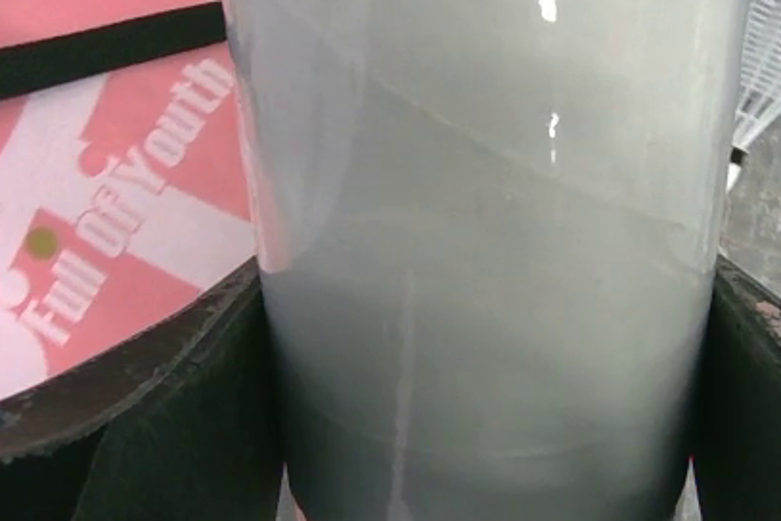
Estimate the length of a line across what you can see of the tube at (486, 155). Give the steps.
Physical span ≈ 5.6 cm
Endpoints: (245, 155), (726, 155)
Apparent span = 726 - 245 = 481 px
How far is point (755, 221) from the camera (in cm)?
32.5
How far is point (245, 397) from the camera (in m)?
0.11
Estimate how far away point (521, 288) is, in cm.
9.0
